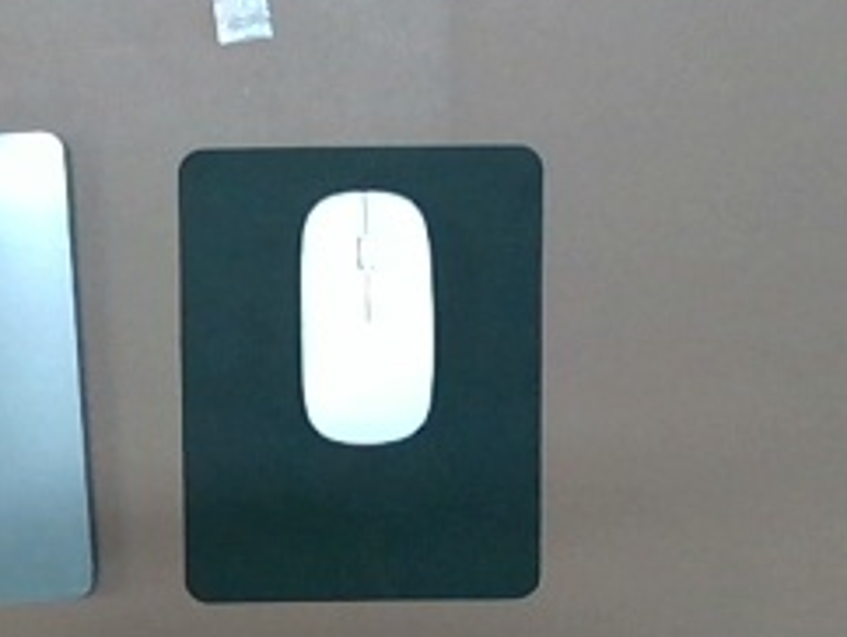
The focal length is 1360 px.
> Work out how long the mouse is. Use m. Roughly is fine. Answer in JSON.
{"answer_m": 0.11}
